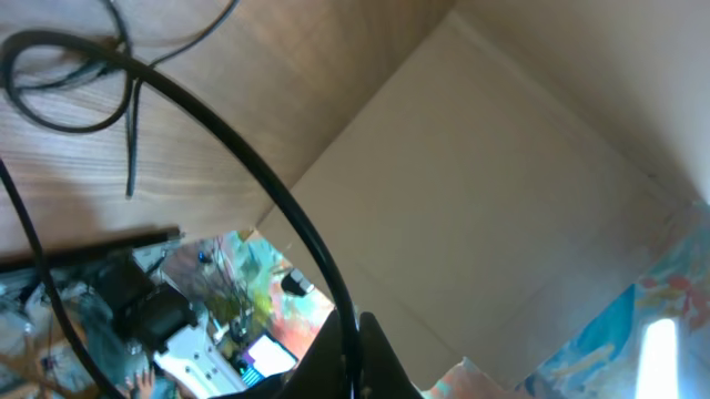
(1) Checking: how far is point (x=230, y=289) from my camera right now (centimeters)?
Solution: Roughly 245.7 centimeters
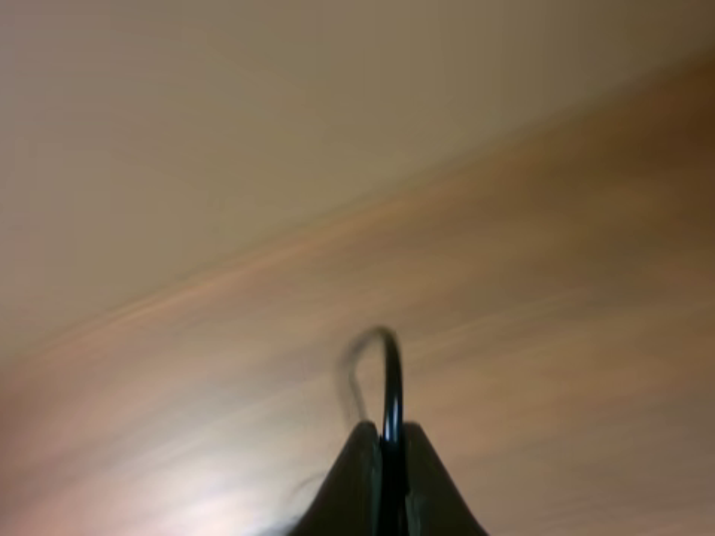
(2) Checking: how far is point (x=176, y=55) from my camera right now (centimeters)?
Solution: Roughly 50.1 centimeters
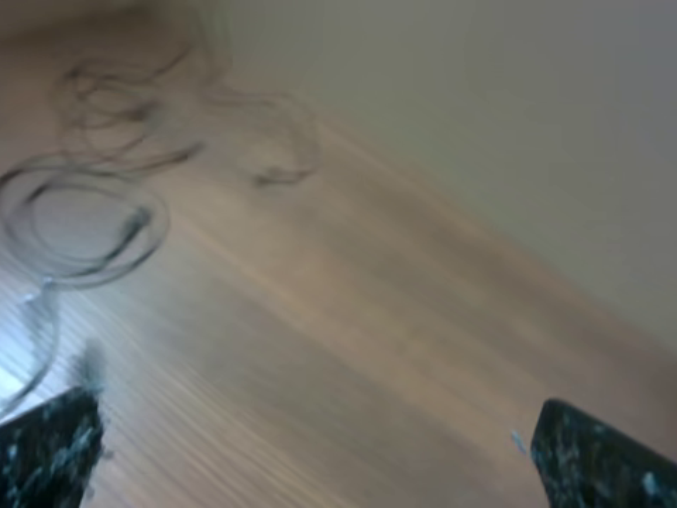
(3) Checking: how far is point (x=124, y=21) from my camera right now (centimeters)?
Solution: Roughly 69.5 centimeters
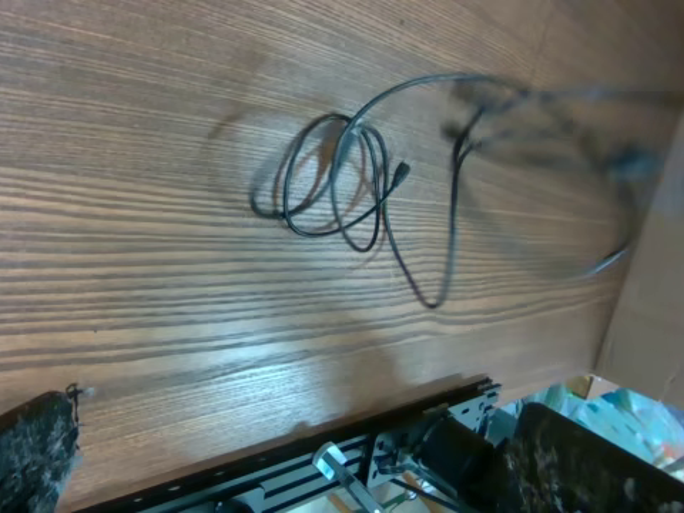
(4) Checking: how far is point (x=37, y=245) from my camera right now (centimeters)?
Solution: Roughly 24.1 centimeters
